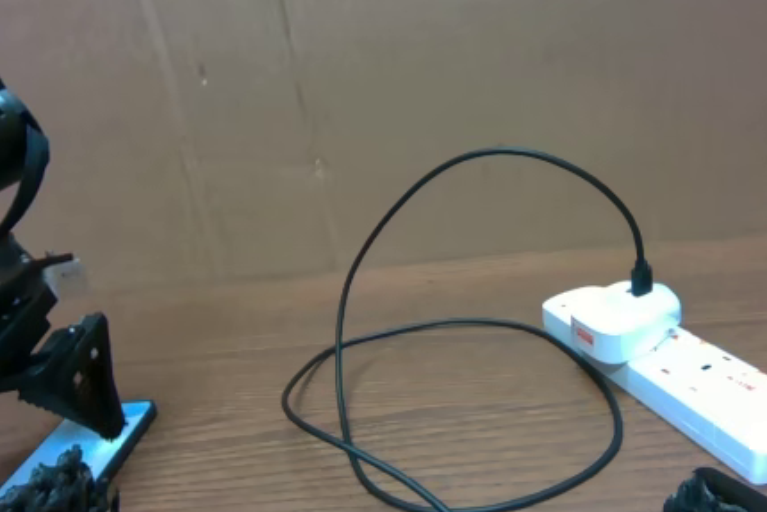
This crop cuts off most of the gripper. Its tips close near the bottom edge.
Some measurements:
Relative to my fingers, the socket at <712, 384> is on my right.
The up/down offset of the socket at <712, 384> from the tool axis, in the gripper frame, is 5 in down.
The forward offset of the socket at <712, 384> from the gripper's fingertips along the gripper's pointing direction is 9 in.
